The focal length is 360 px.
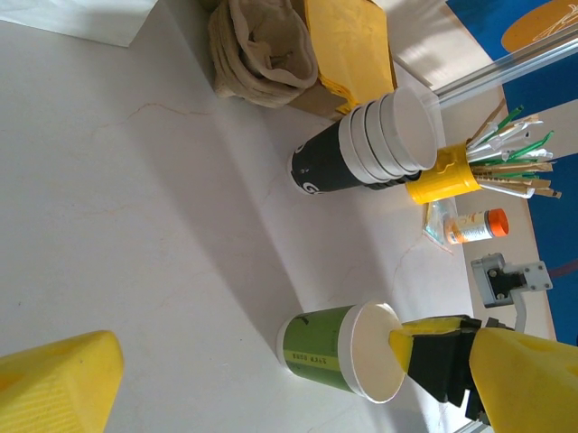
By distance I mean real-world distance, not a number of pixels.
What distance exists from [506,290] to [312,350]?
173 mm

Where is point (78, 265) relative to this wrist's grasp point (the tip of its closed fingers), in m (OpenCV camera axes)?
(-0.161, 0.003, 0.172)

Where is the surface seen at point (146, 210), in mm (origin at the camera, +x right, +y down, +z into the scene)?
(-125, -5, 311)

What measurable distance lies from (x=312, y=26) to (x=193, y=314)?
0.370 metres

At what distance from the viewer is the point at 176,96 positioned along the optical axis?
0.356m

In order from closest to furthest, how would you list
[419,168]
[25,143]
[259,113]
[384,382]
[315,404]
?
[25,143], [384,382], [419,168], [315,404], [259,113]

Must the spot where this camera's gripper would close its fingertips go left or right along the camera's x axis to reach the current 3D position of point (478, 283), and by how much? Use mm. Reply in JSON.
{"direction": "right", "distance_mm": 155}

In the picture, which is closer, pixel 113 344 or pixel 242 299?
pixel 113 344

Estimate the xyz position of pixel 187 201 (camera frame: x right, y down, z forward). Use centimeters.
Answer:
(-9.8, -1.4, 34.0)

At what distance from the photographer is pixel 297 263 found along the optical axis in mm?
423

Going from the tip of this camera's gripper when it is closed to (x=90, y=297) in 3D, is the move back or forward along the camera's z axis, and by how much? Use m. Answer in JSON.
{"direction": "forward", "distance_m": 0.174}

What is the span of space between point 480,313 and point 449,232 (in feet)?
0.713

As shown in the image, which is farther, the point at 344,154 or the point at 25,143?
the point at 344,154

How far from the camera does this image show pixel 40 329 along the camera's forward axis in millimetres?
242

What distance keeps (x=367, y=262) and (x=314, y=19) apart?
1.109ft

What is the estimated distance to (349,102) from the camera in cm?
47.9

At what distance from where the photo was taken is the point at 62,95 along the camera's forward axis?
28.3 centimetres

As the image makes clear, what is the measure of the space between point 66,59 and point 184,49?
121 millimetres

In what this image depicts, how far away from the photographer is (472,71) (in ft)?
2.752

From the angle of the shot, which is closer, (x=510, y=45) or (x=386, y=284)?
(x=386, y=284)

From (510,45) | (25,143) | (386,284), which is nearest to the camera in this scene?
(25,143)

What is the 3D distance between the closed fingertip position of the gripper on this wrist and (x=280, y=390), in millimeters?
312

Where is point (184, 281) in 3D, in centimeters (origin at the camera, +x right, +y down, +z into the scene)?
(-9.5, 6.0, 32.1)

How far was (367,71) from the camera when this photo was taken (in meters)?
0.531

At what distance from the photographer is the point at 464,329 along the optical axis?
1.020 feet

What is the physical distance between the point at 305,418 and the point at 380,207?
0.331 meters

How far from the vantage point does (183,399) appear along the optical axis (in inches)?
11.75
